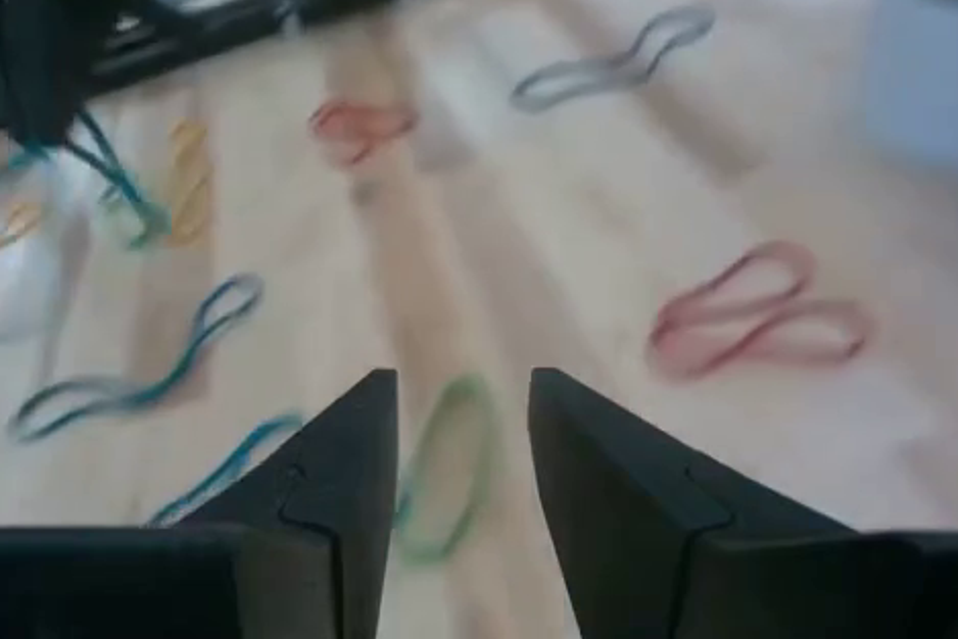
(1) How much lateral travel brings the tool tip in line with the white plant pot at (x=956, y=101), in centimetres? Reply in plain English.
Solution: The horizontal offset in the image from the tool tip to the white plant pot at (x=956, y=101) is 22.8 centimetres right.
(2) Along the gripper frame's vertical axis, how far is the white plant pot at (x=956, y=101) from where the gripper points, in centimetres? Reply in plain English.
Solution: In gripper coordinates, the vertical correction needed to align with the white plant pot at (x=956, y=101) is 2.9 centimetres up.
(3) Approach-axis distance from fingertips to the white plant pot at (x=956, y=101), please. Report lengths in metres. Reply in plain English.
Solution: Projected onto the approach axis, the distance from the fingertips to the white plant pot at (x=956, y=101) comes to 0.197 metres.
